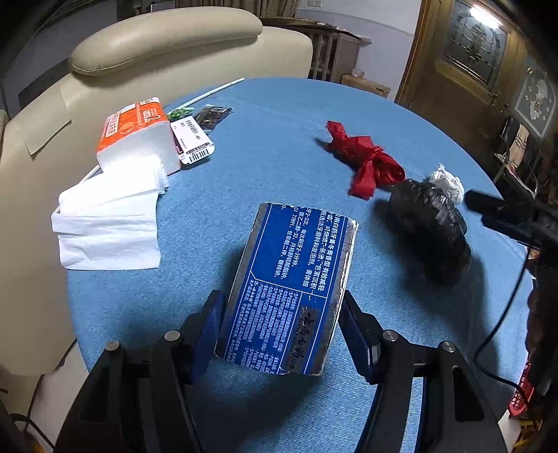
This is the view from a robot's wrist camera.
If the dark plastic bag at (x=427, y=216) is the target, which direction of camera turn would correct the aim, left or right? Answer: Right
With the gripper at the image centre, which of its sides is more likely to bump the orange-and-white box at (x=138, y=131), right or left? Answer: Left
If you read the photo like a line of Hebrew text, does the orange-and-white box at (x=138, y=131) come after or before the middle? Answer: After
